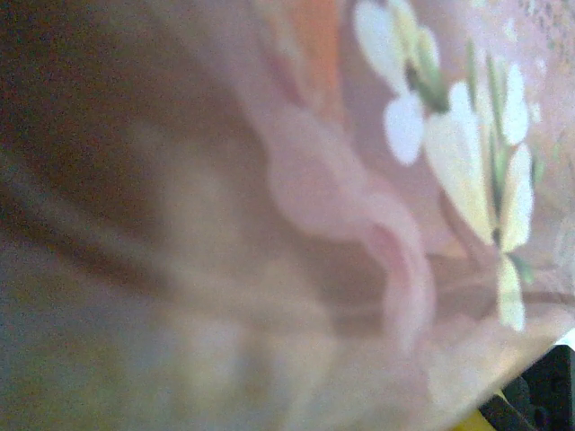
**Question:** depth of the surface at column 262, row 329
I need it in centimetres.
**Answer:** Around 11.0cm.

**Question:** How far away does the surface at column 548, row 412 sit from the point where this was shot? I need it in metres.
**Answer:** Around 0.128m.

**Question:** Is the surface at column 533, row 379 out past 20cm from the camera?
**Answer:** Nope.

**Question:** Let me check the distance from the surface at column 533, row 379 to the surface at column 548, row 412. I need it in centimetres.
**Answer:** Around 1.2cm.

